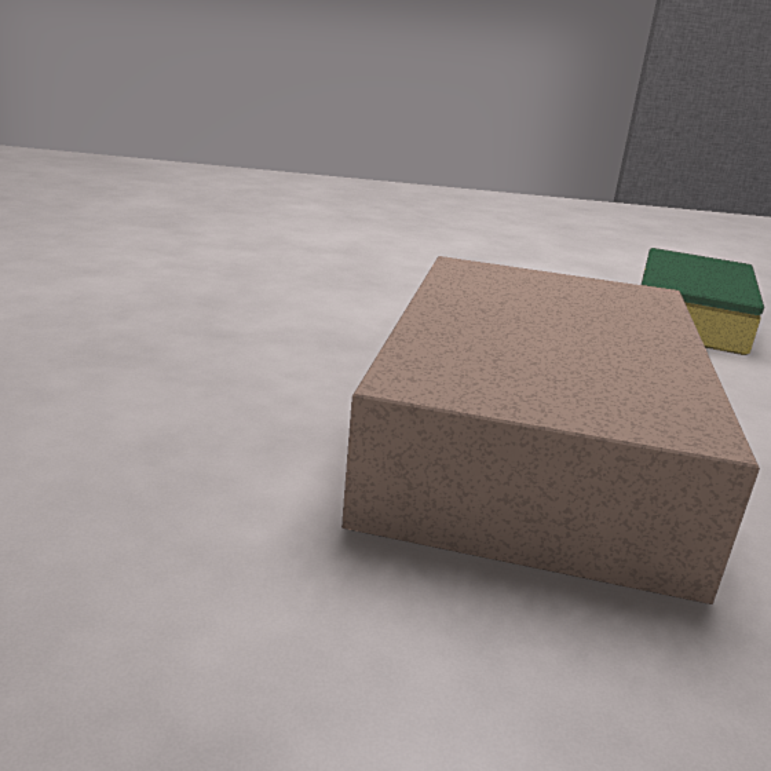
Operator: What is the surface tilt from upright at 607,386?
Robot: about 90 deg
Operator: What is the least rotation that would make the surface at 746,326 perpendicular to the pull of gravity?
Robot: about 89 deg
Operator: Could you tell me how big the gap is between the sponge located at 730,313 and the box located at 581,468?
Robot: about 3.0 inches
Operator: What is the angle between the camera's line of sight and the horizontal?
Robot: about 25 deg
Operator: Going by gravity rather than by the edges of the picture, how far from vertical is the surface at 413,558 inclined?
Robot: about 90 deg
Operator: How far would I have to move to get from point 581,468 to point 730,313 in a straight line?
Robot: about 10.8 inches
